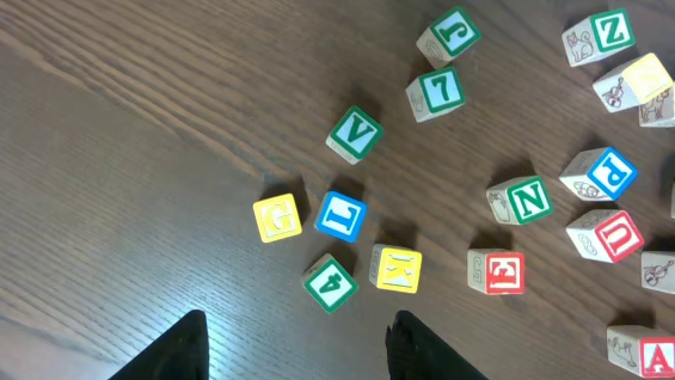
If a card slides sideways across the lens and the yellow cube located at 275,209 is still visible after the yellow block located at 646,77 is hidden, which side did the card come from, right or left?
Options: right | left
right
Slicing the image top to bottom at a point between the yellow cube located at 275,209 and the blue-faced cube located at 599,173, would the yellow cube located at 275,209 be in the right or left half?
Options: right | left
left
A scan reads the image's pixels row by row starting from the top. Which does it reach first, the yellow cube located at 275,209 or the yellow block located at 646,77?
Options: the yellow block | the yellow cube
the yellow block
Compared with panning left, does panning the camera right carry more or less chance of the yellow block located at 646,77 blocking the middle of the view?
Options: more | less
more
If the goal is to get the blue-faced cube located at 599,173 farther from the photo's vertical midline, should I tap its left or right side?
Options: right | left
left
